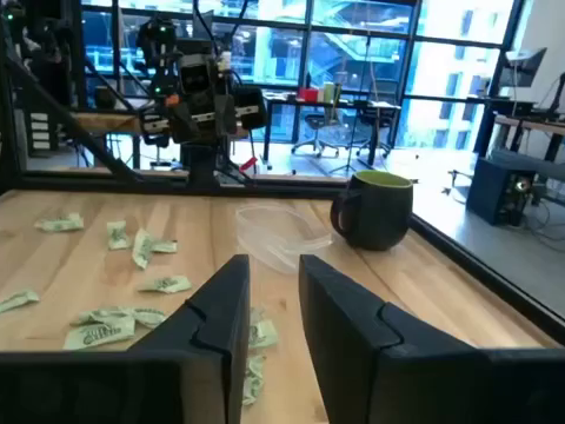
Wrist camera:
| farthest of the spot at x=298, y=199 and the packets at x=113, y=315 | the spot at x=298, y=199 |
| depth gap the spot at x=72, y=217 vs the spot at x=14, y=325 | 23.4 cm |
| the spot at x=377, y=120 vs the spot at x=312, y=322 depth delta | 444.8 cm |
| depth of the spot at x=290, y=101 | 430.8 cm |
